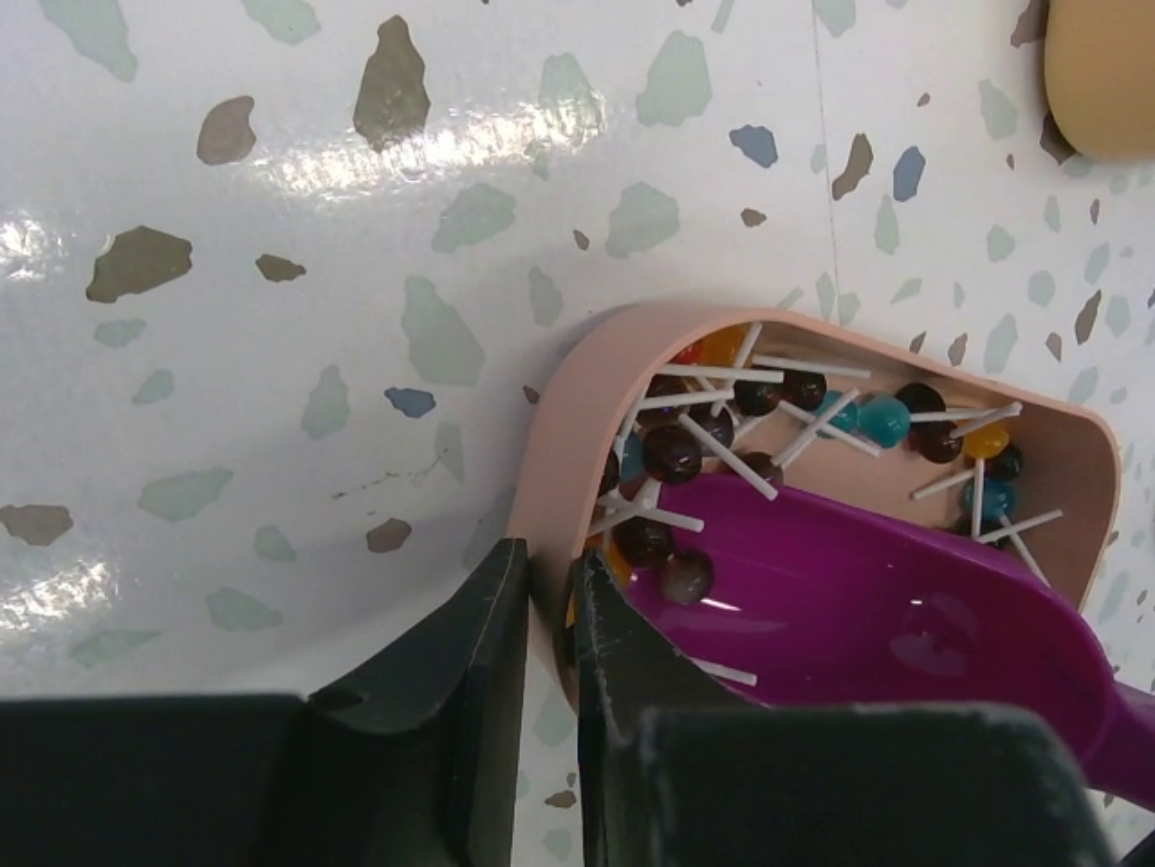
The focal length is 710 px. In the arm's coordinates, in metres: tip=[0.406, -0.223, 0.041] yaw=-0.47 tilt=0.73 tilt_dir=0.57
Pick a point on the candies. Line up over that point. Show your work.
Candies: at (675, 454)
Where the gripper would land: (550, 555)
Error right in the picture ≈ 0.038 m
Error up in the picture ≈ 0.015 m
Picture right, in the arm's axes = (cos(yaw), sin(yaw)) = (cos(-0.47), sin(-0.47)) = (0.892, -0.453)
Picture up, in the arm's axes = (-sin(yaw), cos(yaw)) = (0.453, 0.892)
Move = error right * picture right + error up * picture up = 0.038 * (0.892, -0.453) + 0.015 * (0.453, 0.892) = (0.041, -0.004) m
Target = tip + move = (0.406, -0.223) + (0.041, -0.004) = (0.447, -0.227) m
Length of the move = sqrt(0.041^2 + (-0.004)^2) = 0.041 m
Lined up already (within 0.02 m)? 0.041 >= 0.02, so no
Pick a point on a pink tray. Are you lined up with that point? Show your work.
Pink tray: at (574, 387)
Where the gripper would land: (550, 555)
Error right in the picture ≈ 0.010 m
Error up in the picture ≈ 0.034 m
Picture right, in the arm's axes = (cos(yaw), sin(yaw)) = (cos(-0.47), sin(-0.47)) = (0.892, -0.453)
Picture up, in the arm's axes = (-sin(yaw), cos(yaw)) = (0.453, 0.892)
Move = error right * picture right + error up * picture up = 0.010 * (0.892, -0.453) + 0.034 * (0.453, 0.892) = (0.024, 0.026) m
Target = tip + move = (0.406, -0.223) + (0.024, 0.026) = (0.430, -0.197) m
Length of the move = sqrt(0.024^2 + 0.026^2) = 0.035 m
Lined up (within 0.02 m)? 0.035 >= 0.02, so no
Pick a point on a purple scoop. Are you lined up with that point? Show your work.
Purple scoop: at (903, 605)
Where the gripper would land: (550, 555)
Error right in the picture ≈ 0.100 m
Error up in the picture ≈ -0.030 m
Picture right, in the arm's axes = (cos(yaw), sin(yaw)) = (cos(-0.47), sin(-0.47)) = (0.892, -0.453)
Picture up, in the arm's axes = (-sin(yaw), cos(yaw)) = (0.453, 0.892)
Move = error right * picture right + error up * picture up = 0.100 * (0.892, -0.453) + (-0.030) * (0.453, 0.892) = (0.076, -0.072) m
Target = tip + move = (0.406, -0.223) + (0.076, -0.072) = (0.482, -0.295) m
Length of the move = sqrt(0.076^2 + (-0.072)^2) = 0.105 m
Lined up (within 0.02 m)? 0.105 >= 0.02, so no
